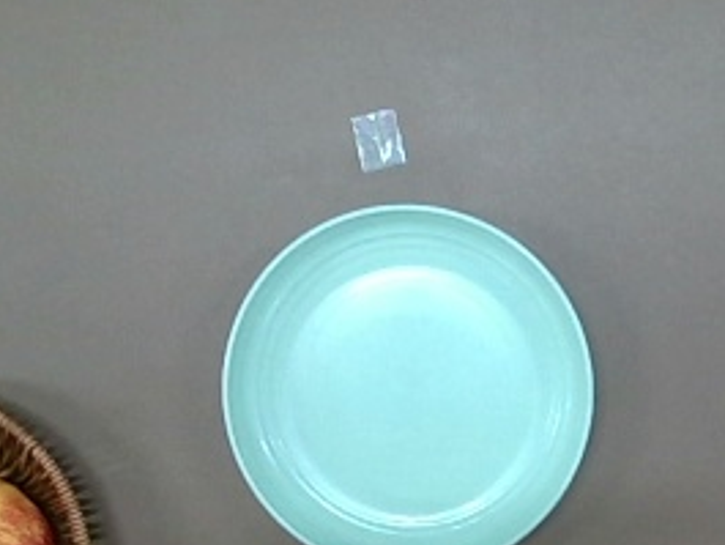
Give me the depth of the point at [652, 231].
56.6 centimetres
Depth estimate for the point at [154, 231], please.
60.4 centimetres
Tell me how far it is between the point at [337, 275] and the point at [652, 231].
17.1 centimetres
distance camera the point at [337, 275]
58.0 centimetres
Please determine how far apart the point at [477, 508] and the point at [102, 365] are.
22.3 centimetres
